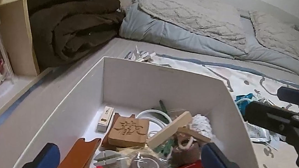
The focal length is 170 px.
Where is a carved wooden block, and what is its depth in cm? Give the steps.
Pixel: (129, 129)
Edge pixels: (110, 130), (147, 133)
Span in the image = √((147 - 110)² + (133 - 130)²) = 37 px
Real span ≈ 6.6 cm
Depth = focal length × real span / span in the image = 170 × 6.6 / 37 = 30.3 cm
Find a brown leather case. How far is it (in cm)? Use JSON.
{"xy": [76, 162], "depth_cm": 22.3}
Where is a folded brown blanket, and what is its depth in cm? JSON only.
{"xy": [76, 29], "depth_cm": 49.0}
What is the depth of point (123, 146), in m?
0.28
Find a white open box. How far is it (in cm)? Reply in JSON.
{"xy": [167, 84], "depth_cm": 35.0}
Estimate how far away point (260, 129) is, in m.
0.32
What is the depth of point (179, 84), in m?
0.34
